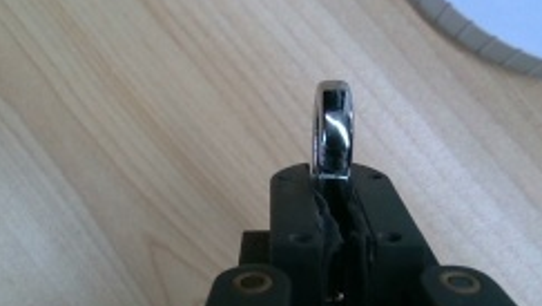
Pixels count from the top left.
Q1. What's the overall length of the shiny metal utensil at (333, 130)? Round it.
A1. Roughly 2 centimetres.

Q2. Where along the depth axis is the shiny metal utensil at (333, 130), counting from the camera? Round it.
A2. About 10 centimetres from the camera.

Q3. Distance between the white base plate at (480, 41) and the wooden table at (36, 110) please
Round it.
A3. Close to 17 centimetres.

